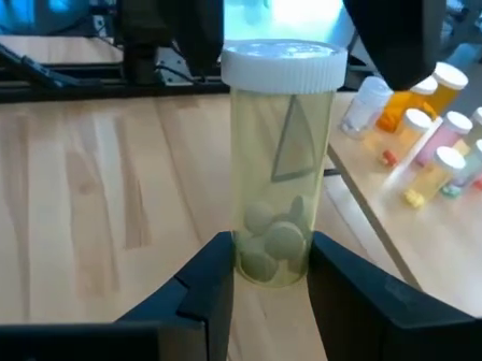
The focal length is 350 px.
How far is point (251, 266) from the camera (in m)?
0.10
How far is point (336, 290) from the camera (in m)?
0.08
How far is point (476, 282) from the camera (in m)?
0.30
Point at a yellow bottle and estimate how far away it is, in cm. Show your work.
Position in the image: (453, 81)
Edges: (428, 103), (456, 68)
Size in the image = √((456 - 428)² + (103 - 68)²) = 45 px
Real size ≈ 5.3 cm
Distance = focal length · real size / size in the image = 350 · 5.3 / 45 = 41.2 cm
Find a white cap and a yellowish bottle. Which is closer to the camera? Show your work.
White cap: at (271, 66), depth ≈ 6.5 cm
Yellowish bottle: at (443, 168), depth ≈ 29.8 cm
Compare the depths: 6.5 < 29.8
Answer: white cap
